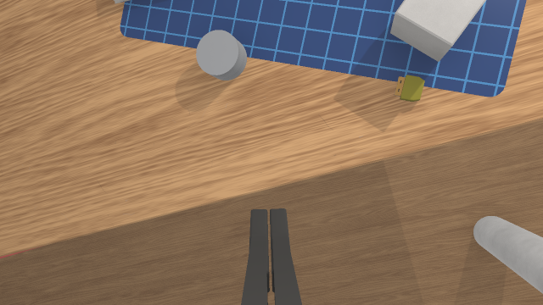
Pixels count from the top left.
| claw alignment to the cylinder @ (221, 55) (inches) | left 1.8 and up 0.7 |
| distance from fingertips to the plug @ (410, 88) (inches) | 10.2 |
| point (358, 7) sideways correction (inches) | right 3.9 |
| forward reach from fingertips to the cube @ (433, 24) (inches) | 7.5 |
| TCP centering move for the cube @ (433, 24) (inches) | right 5.7 and up 2.2 |
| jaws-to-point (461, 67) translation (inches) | right 7.6, up 0.5 and forward 8.6 |
